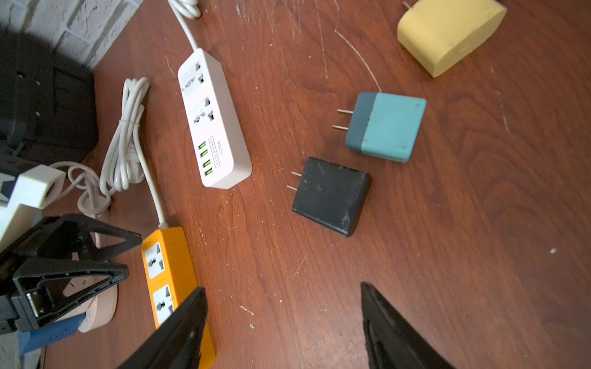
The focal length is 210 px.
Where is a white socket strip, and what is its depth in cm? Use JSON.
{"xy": [212, 121], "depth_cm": 22.3}
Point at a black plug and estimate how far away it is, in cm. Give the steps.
Location: (331, 196)
Edges: (298, 185), (362, 207)
Apparent size = √((362 - 298)² + (207 - 185)²) = 68 px
True size ≈ 5.1 cm
Distance from the camera = focal length · true size / apparent size = 210 · 5.1 / 68 = 15.8 cm
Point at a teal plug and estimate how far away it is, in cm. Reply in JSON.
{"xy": [385, 126], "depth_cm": 14.4}
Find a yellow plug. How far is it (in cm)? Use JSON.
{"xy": [448, 31], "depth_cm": 13.1}
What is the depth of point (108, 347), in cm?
34.5
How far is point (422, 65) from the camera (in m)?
0.158
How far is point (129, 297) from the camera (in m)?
0.328
